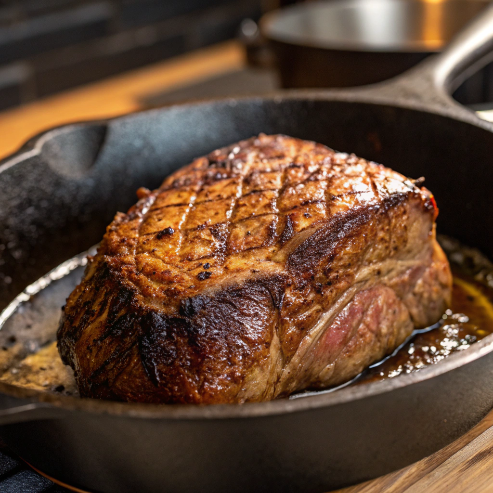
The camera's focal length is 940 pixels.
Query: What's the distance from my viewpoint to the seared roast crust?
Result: 0.365 m
